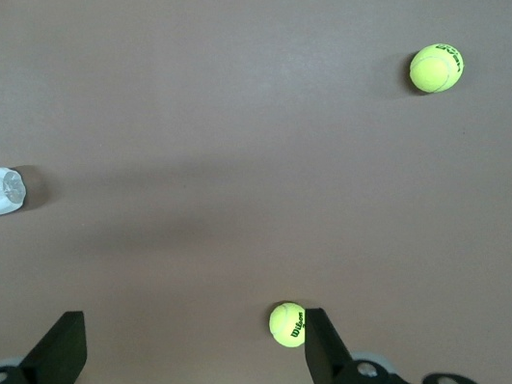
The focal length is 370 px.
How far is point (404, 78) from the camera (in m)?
0.565
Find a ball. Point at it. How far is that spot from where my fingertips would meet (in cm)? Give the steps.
Where the fingertips would meet: pixel (195, 314), depth ≈ 16.4 cm
Ball: pixel (437, 67), depth ≈ 50.8 cm
Ahead = object depth − fingertip depth = 50.8 − 16.4 = 34.4 cm
Right of the fingertips ≈ 30.9 cm
Down from the fingertips ≈ -21.4 cm
Total distance = √(ahead² + right² + down²) = √(34.4² + 30.9² + (-21.4)²) = 51.0 cm
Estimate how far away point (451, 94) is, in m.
0.565
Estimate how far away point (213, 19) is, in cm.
56.4
